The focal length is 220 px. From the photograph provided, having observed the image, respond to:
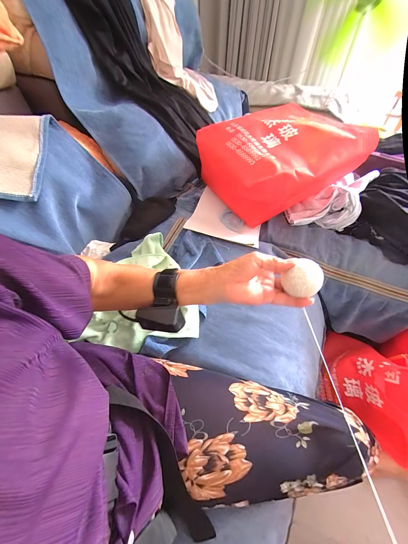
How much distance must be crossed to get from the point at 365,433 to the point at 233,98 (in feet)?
3.85

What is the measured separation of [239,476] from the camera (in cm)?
29.0

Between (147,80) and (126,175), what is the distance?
1.078 ft

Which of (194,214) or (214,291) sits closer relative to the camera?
(214,291)

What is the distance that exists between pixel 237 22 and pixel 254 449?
6.898 ft

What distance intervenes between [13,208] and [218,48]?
6.551ft

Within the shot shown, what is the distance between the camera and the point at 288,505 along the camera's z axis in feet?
1.16

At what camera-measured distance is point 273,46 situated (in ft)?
4.62

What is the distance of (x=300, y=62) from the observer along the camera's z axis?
1436 millimetres

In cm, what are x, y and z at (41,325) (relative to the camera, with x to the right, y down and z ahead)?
(-14.4, 4.7, 19.8)

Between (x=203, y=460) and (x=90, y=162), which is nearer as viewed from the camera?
(x=203, y=460)

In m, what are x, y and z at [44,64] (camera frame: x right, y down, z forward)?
(-0.396, -0.517, 0.556)

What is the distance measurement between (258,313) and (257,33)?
1.82 m

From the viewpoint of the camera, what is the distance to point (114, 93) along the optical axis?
0.64m

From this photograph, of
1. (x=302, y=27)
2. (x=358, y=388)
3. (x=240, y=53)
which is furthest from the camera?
(x=240, y=53)

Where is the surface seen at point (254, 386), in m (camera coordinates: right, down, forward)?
(0.083, 0.189, 0.368)

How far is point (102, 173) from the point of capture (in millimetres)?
578

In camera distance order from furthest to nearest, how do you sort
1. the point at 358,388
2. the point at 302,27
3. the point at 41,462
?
1. the point at 302,27
2. the point at 358,388
3. the point at 41,462

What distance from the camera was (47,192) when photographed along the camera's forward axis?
49.0 cm

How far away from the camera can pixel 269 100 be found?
3.497 feet

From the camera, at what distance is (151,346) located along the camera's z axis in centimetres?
40.1

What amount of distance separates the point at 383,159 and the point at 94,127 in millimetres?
910

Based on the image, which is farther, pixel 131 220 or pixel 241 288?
pixel 131 220
